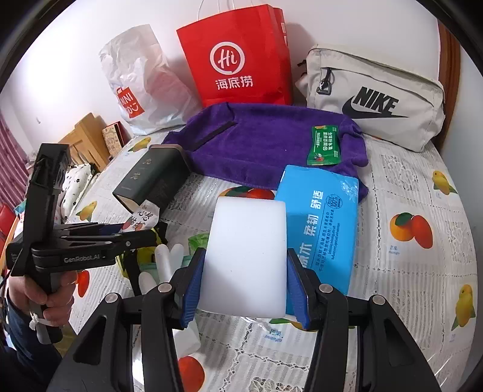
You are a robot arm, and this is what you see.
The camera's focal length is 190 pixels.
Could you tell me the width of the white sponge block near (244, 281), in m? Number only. 0.049
